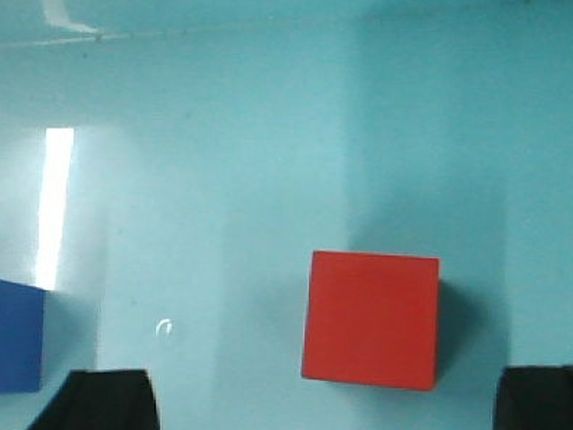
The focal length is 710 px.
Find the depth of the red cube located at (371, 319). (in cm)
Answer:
Approx. 19.0 cm.
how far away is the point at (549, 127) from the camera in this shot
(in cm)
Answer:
Approx. 22.9 cm.
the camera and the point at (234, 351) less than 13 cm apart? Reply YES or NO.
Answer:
NO.
